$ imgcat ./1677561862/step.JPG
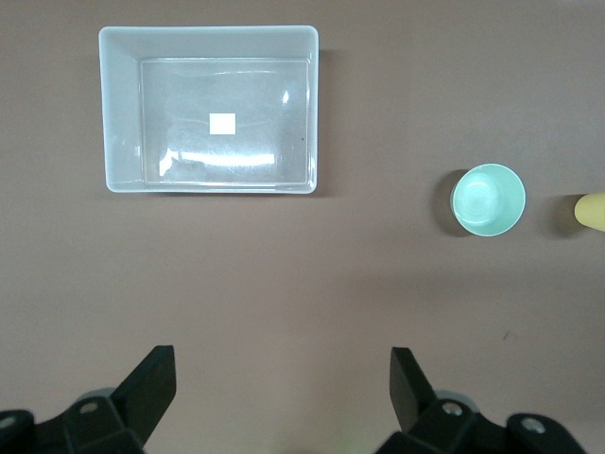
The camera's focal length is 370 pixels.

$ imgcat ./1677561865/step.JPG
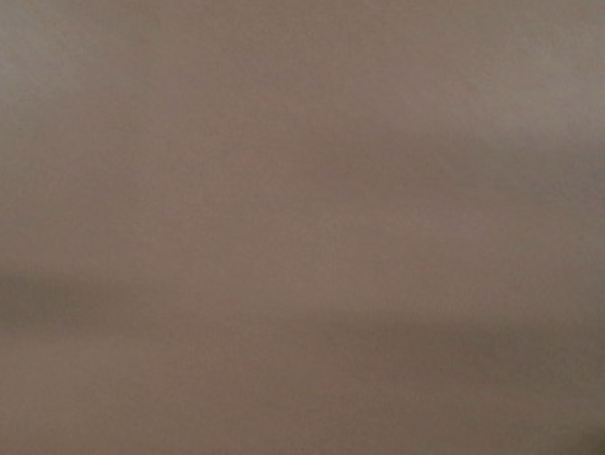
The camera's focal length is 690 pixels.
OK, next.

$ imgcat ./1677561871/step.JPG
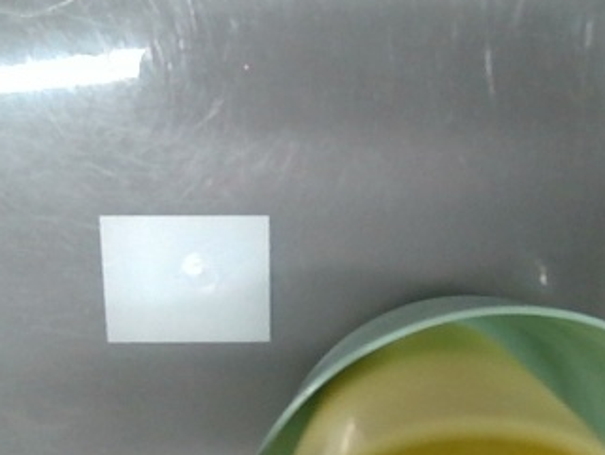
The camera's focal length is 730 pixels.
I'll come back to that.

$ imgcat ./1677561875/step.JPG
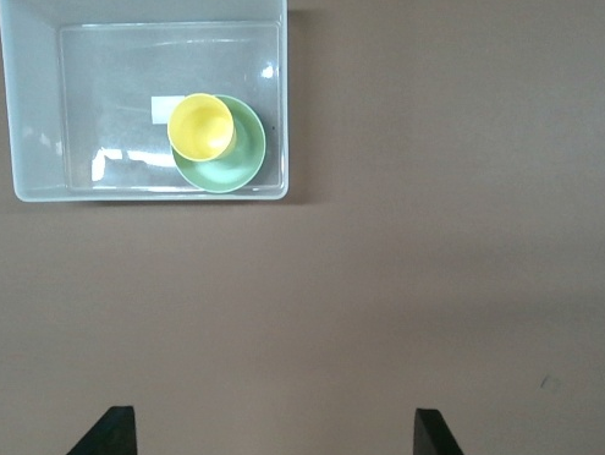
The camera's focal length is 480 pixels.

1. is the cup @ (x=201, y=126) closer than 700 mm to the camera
Yes
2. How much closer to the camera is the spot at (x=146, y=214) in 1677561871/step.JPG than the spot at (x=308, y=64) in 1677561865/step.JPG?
126 mm
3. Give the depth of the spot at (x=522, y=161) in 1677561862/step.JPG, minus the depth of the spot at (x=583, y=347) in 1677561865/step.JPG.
287 mm
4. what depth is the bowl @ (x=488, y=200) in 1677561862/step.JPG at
About 640 mm
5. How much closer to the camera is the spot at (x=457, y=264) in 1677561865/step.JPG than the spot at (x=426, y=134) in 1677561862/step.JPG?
296 mm
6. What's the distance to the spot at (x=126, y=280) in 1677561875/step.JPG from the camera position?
About 650 mm
